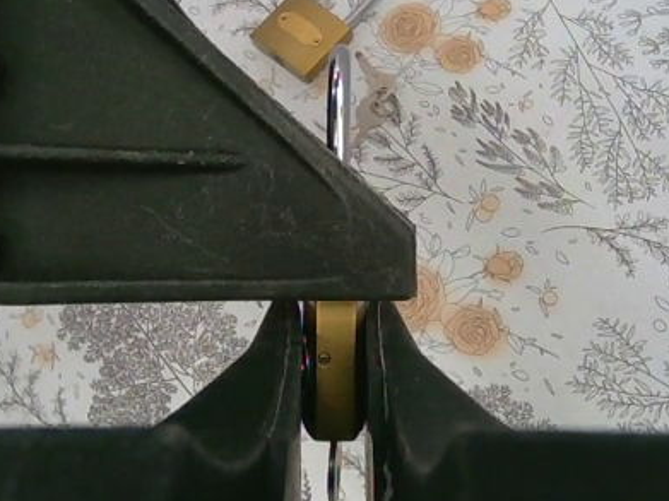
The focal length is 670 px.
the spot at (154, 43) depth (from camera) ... 4.4 in.
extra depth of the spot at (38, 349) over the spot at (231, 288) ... 12.5 in.
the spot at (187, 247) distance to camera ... 4.4 in.
